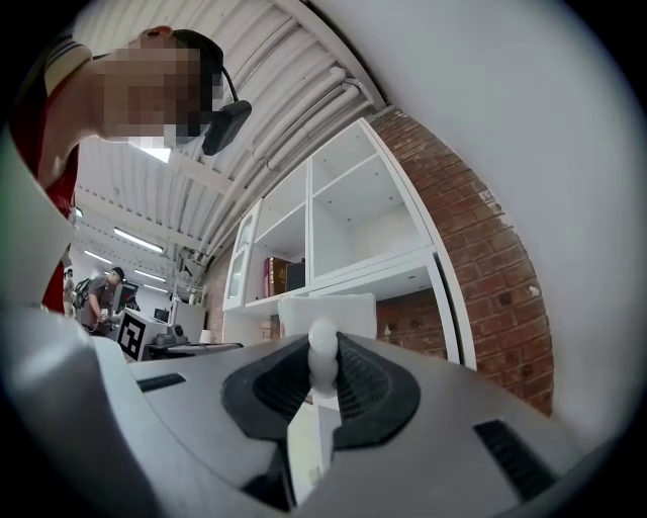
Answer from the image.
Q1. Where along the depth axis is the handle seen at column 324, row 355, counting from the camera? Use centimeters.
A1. 9.7cm.

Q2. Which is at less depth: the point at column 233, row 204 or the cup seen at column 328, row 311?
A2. The cup seen at column 328, row 311.

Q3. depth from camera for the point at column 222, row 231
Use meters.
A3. 2.071m.

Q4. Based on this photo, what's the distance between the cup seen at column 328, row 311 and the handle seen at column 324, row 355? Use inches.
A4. 1.4in.

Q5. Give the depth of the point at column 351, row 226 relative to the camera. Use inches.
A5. 25.7in.

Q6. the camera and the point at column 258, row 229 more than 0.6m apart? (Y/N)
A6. Y.

